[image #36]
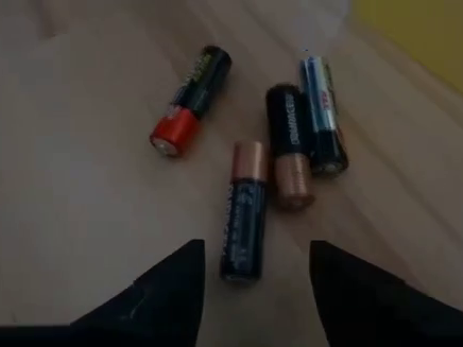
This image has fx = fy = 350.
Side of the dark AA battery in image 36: right.
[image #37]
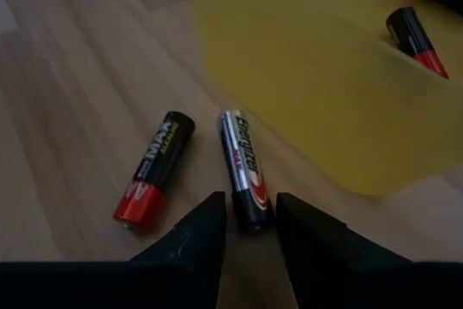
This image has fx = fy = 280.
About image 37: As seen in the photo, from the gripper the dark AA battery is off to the right.
